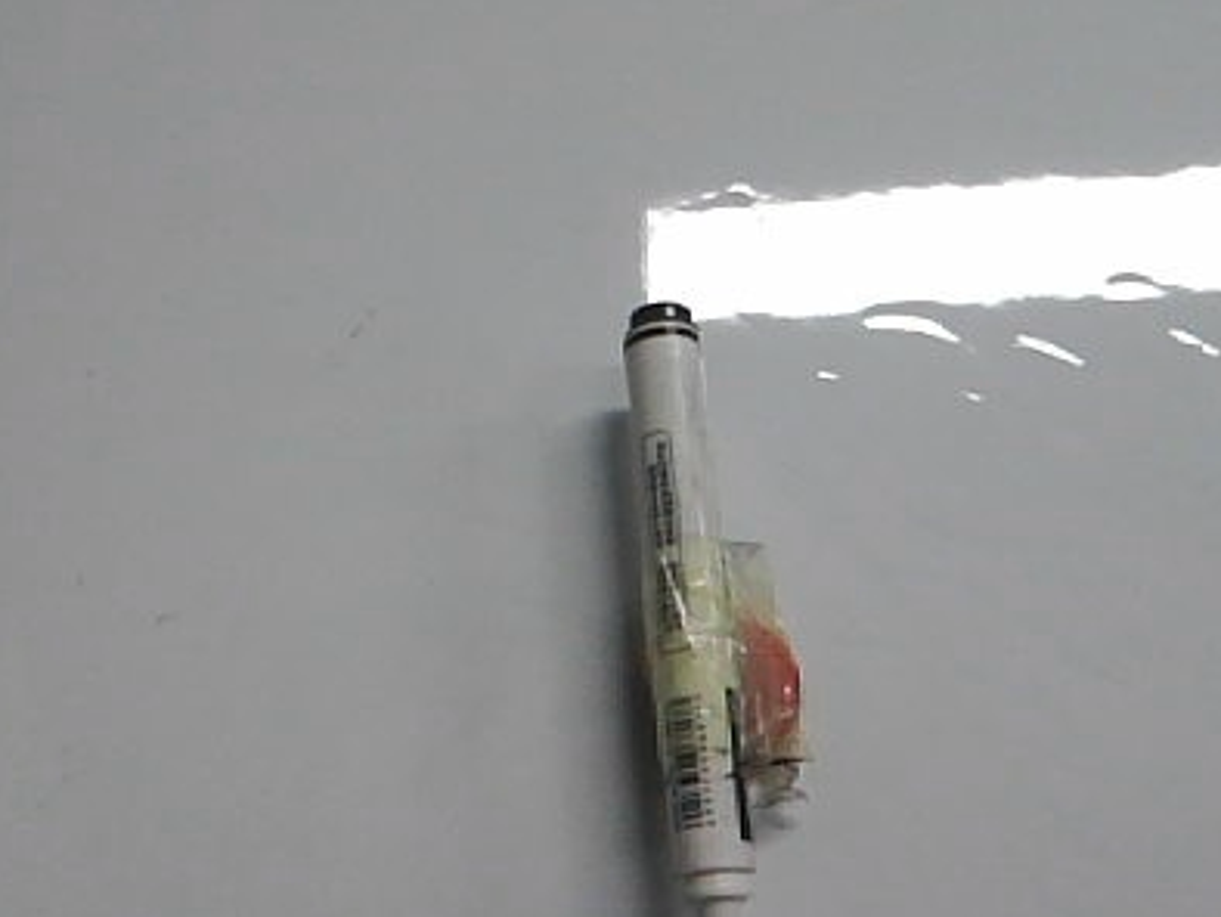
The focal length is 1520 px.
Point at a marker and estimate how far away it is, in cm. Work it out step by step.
Position in the image: (686, 593)
Edge pixels: (647, 663), (740, 653)
Size in pixels = √((740 - 647)² + (663 - 653)²) = 94 px
Actual size ≈ 1.7 cm
Depth = focal length × actual size / size in pixels = 1520 × 1.7 / 94 = 27.5 cm
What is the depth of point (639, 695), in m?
0.297
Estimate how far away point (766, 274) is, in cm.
32.8
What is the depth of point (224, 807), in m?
0.288
